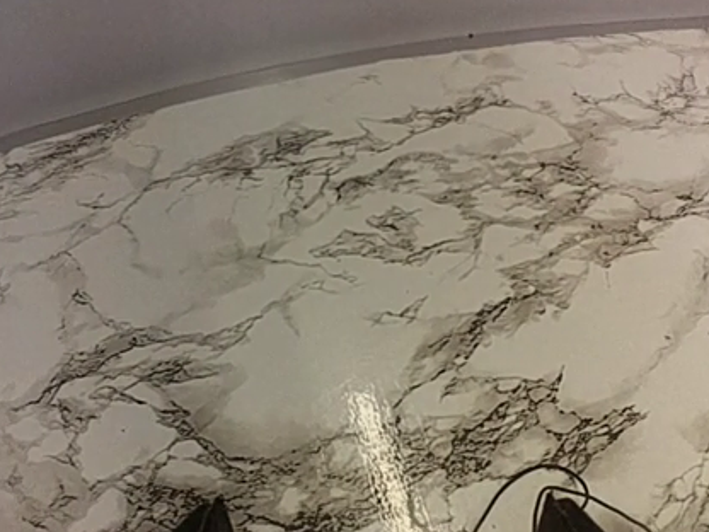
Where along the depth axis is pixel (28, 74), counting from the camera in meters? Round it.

0.38

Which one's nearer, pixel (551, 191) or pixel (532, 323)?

pixel (532, 323)

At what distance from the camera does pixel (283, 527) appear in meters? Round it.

0.27

